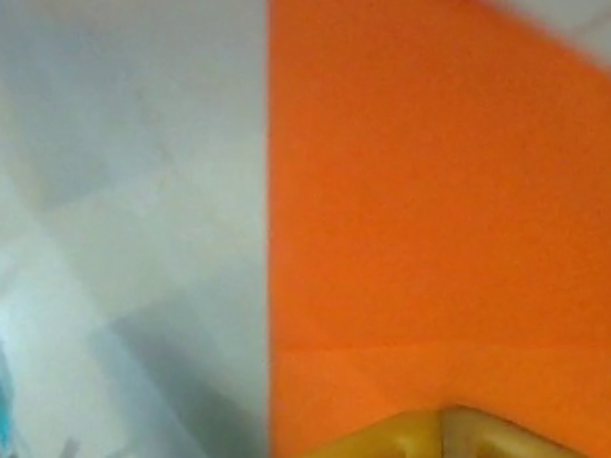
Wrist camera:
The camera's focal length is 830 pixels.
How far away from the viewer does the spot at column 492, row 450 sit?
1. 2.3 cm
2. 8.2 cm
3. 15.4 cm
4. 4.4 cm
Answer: 2
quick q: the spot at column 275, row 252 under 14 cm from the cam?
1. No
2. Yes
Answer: 2
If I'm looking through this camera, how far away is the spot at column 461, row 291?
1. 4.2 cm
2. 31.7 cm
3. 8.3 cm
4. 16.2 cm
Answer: 3
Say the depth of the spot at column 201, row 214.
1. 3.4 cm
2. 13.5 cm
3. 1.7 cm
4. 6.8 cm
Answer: 2
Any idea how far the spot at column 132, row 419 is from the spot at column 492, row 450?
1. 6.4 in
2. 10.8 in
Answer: 1
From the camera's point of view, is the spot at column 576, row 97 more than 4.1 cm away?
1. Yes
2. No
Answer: 1
